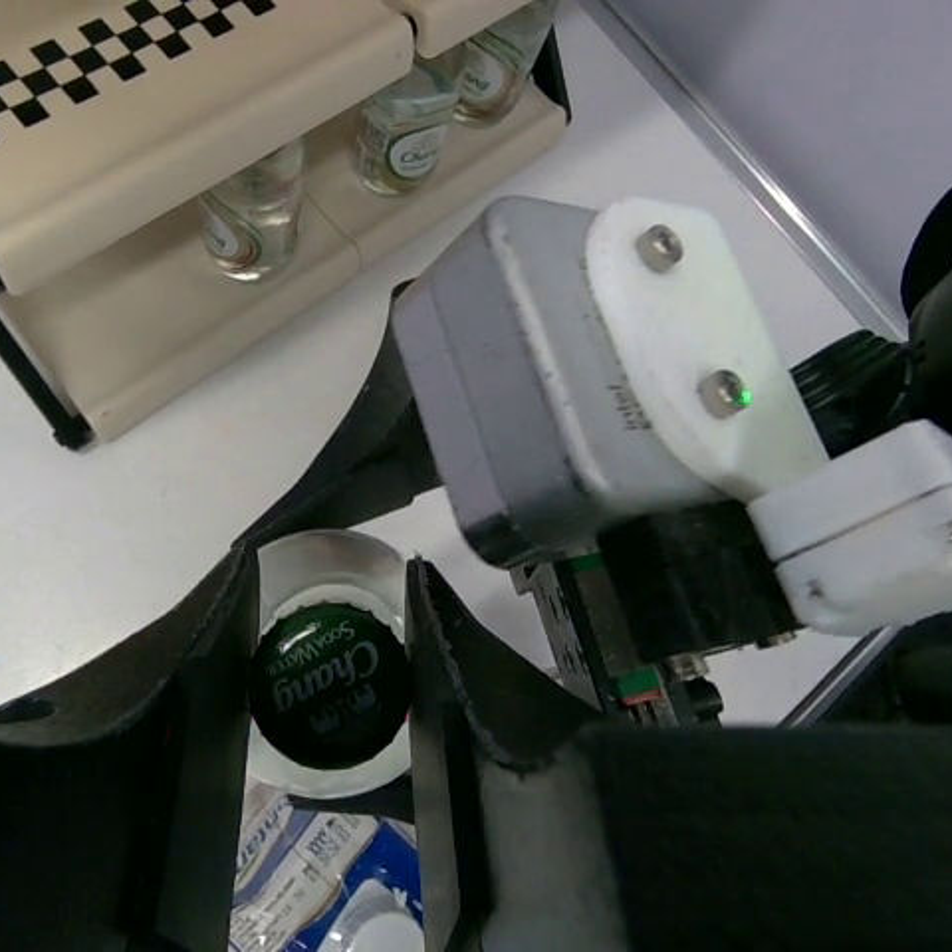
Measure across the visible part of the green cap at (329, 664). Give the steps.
Physical size ≈ 2.6 cm
Endpoints: (329, 603), (329, 768)
Size in pixels = 768 - 603 = 165 px
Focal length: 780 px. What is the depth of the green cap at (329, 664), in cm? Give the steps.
Distance = focal length · physical size / size in pixels = 780 · 2.6 / 165 = 12.3 cm
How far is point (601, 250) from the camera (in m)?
0.10
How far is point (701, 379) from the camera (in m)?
0.09
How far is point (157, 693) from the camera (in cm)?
8.0
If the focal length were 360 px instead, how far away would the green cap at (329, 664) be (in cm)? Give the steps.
Distance = focal length · physical size / size in pixels = 360 · 2.6 / 165 = 5.7 cm
